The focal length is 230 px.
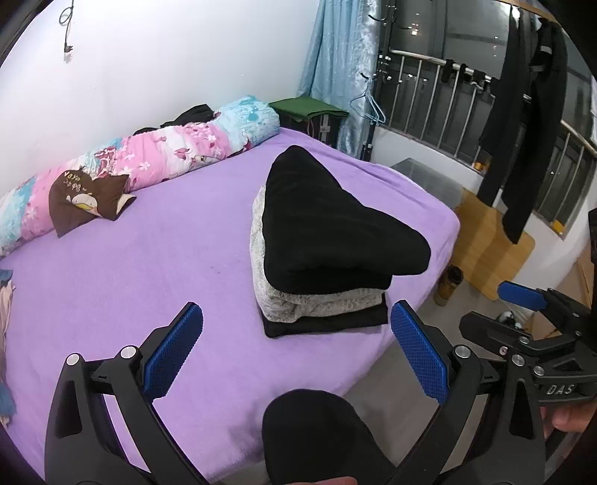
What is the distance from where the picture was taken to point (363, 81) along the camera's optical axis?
1.115 m

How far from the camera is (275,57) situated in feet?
4.078

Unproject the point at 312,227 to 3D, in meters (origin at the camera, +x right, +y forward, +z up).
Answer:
(0.029, 0.353, 0.026)

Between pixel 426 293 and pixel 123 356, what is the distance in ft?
2.445

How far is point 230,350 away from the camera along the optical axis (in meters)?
0.433

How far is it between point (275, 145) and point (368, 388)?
4.216 ft

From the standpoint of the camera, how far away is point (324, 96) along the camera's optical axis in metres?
1.423

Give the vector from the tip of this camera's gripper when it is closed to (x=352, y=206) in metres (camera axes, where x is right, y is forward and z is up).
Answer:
(0.103, 0.263, 0.101)

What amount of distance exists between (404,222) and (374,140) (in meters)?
0.965

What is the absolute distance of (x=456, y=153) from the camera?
3.480ft

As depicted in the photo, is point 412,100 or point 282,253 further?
point 412,100

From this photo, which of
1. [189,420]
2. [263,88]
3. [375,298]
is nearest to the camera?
[189,420]

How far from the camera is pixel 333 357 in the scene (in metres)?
0.445

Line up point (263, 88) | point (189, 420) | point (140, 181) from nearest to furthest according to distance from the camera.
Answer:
point (189, 420) → point (140, 181) → point (263, 88)

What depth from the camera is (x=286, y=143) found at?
46.58 inches

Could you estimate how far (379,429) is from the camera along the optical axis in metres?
0.660

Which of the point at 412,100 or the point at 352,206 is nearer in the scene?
the point at 352,206

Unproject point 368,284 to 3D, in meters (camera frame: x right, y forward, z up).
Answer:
(0.131, 0.384, -0.071)

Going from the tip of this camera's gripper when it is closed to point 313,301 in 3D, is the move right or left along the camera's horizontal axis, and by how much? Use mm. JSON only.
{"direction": "right", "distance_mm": 37}

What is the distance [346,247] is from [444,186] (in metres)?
1.029

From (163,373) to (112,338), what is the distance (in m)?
0.528

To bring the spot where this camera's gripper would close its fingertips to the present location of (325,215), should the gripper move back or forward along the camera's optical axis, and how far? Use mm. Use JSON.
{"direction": "forward", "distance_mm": 241}

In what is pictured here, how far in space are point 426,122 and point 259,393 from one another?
61.47 inches

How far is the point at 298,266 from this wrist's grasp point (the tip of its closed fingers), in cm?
18.3

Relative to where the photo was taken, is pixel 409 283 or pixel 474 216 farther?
pixel 474 216

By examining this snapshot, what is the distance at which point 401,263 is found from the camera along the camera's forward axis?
0.333 m

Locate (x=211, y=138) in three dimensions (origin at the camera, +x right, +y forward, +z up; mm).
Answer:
(-421, 1025, 535)
